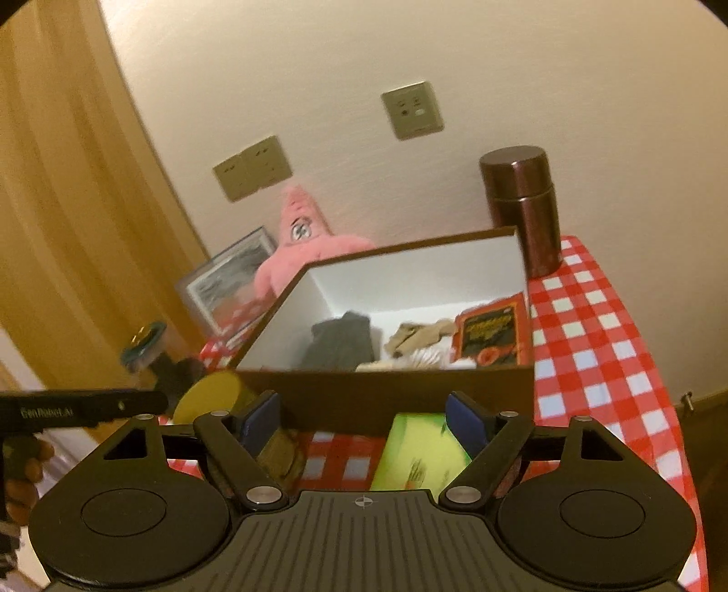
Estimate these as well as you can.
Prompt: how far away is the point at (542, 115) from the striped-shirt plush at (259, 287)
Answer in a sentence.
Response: The camera can't see the striped-shirt plush from here.

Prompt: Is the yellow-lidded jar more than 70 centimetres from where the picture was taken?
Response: no

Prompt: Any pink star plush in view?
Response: yes

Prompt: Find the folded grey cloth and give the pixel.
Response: (339, 341)

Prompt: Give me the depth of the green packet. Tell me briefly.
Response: 25.6 centimetres.

